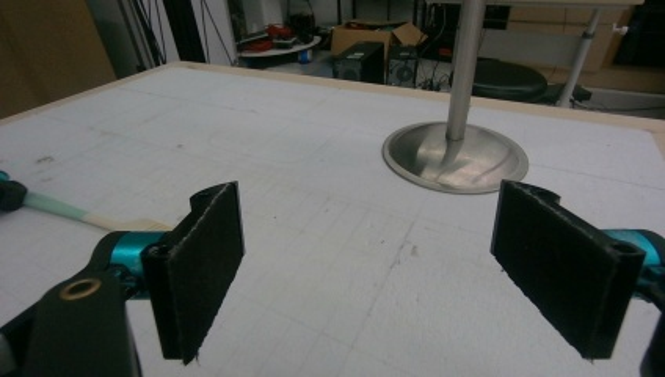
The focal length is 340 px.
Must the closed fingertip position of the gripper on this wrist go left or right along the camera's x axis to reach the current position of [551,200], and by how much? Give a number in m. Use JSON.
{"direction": "right", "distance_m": 0.044}

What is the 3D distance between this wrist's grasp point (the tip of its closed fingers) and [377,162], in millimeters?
251

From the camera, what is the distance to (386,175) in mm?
337

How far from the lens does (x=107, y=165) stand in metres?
0.382

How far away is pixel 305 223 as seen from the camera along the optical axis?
0.284m

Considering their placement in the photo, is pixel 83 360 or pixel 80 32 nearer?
pixel 83 360

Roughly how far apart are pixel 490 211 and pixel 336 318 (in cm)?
16.2

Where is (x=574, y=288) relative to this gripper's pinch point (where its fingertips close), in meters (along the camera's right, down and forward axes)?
(0.041, 0.014, -0.043)

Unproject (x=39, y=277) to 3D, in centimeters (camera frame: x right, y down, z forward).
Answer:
(-21.7, 6.6, 25.1)

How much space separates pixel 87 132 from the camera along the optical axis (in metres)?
0.460

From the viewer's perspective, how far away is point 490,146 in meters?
0.352

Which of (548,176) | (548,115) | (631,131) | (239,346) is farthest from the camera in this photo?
(548,115)

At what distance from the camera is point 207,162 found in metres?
0.377

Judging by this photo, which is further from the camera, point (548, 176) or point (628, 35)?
point (628, 35)

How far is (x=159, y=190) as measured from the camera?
13.21 inches

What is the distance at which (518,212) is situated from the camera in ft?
0.288

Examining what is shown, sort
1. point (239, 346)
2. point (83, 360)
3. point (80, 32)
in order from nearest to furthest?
point (83, 360) < point (239, 346) < point (80, 32)

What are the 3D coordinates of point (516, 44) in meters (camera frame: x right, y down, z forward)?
(0.994, -0.771, 1.825)

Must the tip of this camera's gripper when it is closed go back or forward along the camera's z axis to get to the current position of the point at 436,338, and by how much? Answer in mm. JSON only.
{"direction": "forward", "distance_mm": 85}

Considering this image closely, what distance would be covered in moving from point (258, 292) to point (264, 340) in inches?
1.38

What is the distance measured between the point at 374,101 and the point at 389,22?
2.720m

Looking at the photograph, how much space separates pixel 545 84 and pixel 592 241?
4.075ft

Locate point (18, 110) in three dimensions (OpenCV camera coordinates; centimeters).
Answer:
(-144.2, -35.3, 155.3)

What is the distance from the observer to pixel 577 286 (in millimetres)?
69

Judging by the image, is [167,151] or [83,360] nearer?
[83,360]

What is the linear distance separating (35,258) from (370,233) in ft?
0.874

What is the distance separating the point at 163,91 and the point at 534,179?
56.8 cm
